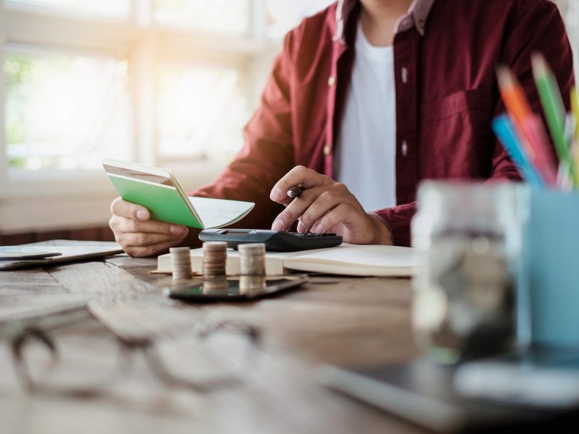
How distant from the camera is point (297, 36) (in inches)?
81.7

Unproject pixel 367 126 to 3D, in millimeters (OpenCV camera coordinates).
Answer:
(218, -252, 1970)

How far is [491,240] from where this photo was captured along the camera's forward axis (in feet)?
1.62

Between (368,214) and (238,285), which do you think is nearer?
(238,285)

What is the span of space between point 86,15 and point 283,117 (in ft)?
4.09

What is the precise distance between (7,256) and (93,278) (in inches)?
10.2

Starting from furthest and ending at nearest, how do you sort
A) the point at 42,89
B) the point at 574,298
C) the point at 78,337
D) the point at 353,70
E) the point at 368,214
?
the point at 42,89 → the point at 353,70 → the point at 368,214 → the point at 78,337 → the point at 574,298

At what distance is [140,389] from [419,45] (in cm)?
155

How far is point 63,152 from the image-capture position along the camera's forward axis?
10.3 ft

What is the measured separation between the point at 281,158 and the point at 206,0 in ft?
5.77

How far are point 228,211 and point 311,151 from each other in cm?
69

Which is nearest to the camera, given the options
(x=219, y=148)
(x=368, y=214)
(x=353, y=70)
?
(x=368, y=214)

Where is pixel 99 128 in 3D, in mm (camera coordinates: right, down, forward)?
(-856, -398, 3224)

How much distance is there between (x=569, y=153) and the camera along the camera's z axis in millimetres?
530

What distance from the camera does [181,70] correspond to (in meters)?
3.35

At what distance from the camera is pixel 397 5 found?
1968 millimetres

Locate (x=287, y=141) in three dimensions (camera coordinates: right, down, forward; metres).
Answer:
(-0.01, -0.22, 2.04)

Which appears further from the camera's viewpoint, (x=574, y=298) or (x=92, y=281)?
(x=92, y=281)

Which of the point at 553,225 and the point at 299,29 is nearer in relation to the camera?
the point at 553,225

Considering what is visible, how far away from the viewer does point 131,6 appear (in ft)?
9.90

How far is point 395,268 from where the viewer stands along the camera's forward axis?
981 mm

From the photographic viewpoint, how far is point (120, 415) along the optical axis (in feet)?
1.47

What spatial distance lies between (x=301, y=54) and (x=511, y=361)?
167cm
